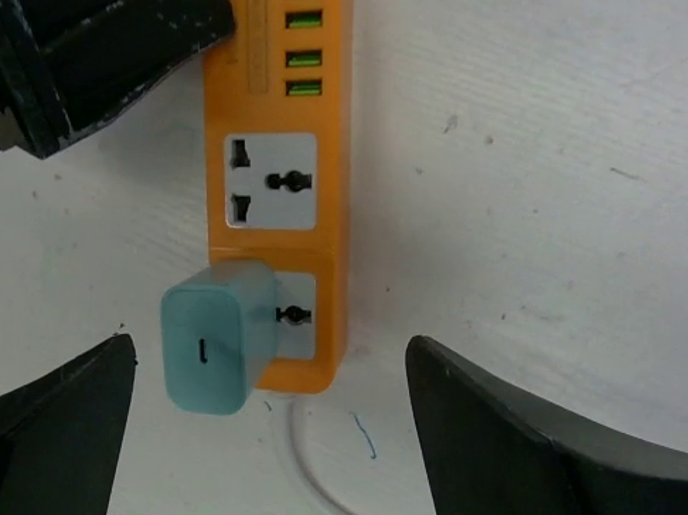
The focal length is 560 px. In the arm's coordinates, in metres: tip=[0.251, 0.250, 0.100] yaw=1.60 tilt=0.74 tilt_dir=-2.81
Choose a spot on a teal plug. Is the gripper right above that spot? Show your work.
Teal plug: pixel (217, 316)
Spot straight below the gripper: (311, 306)
Offset right in the image: about -0.021 m
Offset up in the image: about 0.005 m
Image right, in the arm's axes = (cos(yaw), sin(yaw)) = (cos(1.60), sin(1.60)) = (-0.029, 1.000)
Image up, in the arm's axes = (-sin(yaw), cos(yaw)) = (-1.000, -0.029)
Move = offset right * image right + offset up * image up = -0.021 * (-0.029, 1.000) + 0.005 * (-1.000, -0.029) = (-0.004, -0.021) m
Target = tip + move = (0.251, 0.250) + (-0.004, -0.021) = (0.247, 0.229) m
Length of the move = sqrt((-0.004)^2 + (-0.021)^2) = 0.021 m
Lined up (within 0.02 m)? 0.021 >= 0.02, so no
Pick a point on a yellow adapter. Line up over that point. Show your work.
Yellow adapter: pixel (278, 82)
Spot straight below the gripper: (311, 306)
Offset right in the image: about -0.013 m
Offset up in the image: about 0.078 m
Image right, in the arm's axes = (cos(yaw), sin(yaw)) = (cos(1.60), sin(1.60)) = (-0.029, 1.000)
Image up, in the arm's axes = (-sin(yaw), cos(yaw)) = (-1.000, -0.029)
Move = offset right * image right + offset up * image up = -0.013 * (-0.029, 1.000) + 0.078 * (-1.000, -0.029) = (-0.078, -0.015) m
Target = tip + move = (0.251, 0.250) + (-0.078, -0.015) = (0.173, 0.235) m
Length of the move = sqrt((-0.078)^2 + (-0.015)^2) = 0.079 m
Lined up before moving (within 0.02 m)? 0.079 >= 0.02, so no
